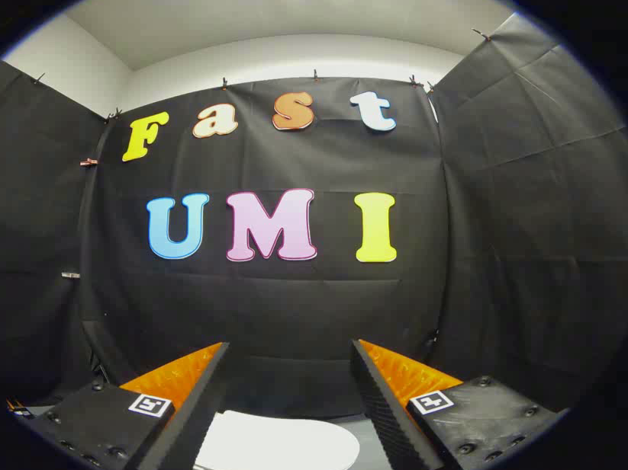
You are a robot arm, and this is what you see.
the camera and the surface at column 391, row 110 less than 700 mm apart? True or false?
false
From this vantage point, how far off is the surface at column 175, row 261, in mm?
Depth: 939 mm.
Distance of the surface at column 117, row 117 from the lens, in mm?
Close to 1178 mm.
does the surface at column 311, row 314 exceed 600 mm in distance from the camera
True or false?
true
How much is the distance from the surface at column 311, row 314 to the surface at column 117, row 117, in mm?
Somewhere around 1936 mm.
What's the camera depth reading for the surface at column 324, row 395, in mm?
That's 855 mm.
